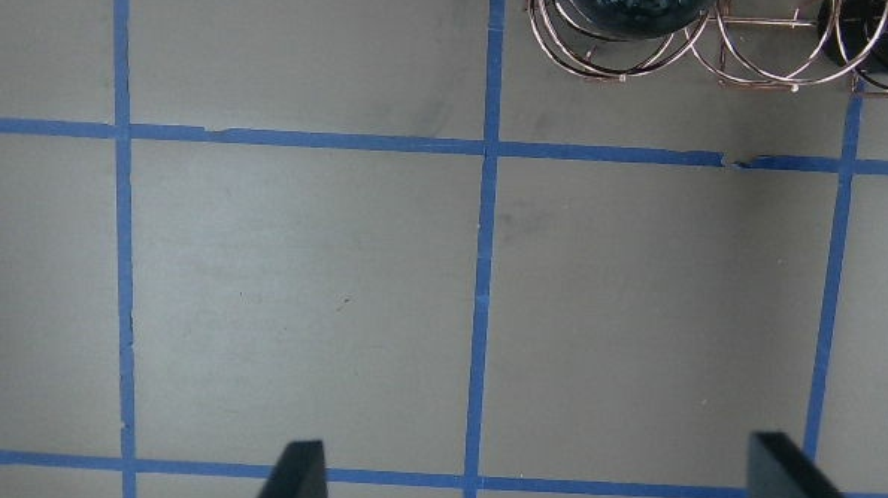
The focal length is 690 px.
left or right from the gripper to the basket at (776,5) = right
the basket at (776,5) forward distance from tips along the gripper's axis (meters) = 0.30
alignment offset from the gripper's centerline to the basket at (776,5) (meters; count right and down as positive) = 0.18, -0.16
